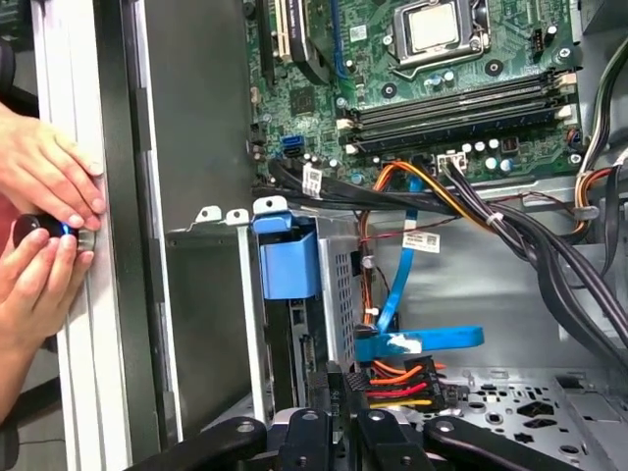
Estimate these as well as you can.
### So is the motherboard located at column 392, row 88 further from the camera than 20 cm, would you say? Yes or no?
yes

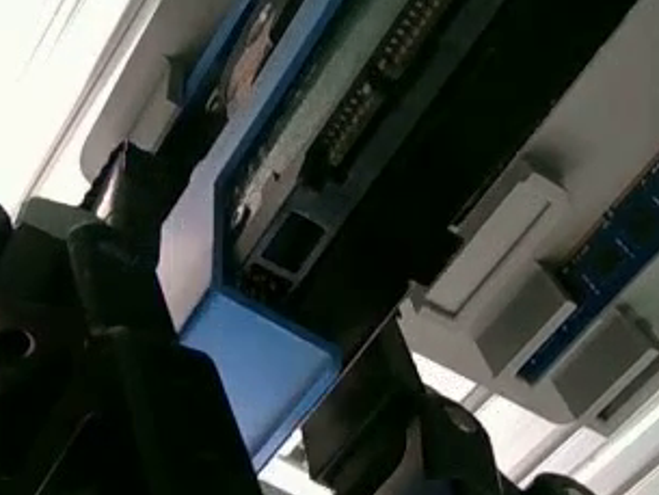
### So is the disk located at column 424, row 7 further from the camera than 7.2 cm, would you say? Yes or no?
yes

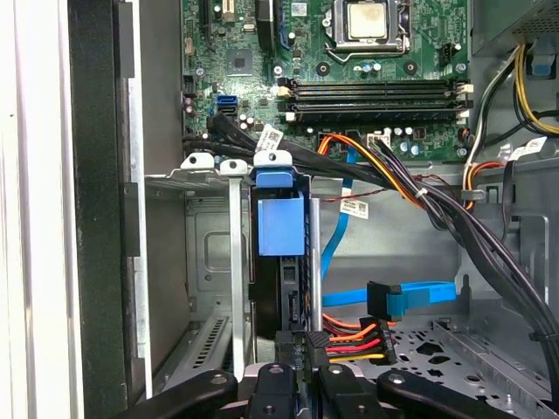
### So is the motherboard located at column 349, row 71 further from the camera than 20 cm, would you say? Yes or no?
yes

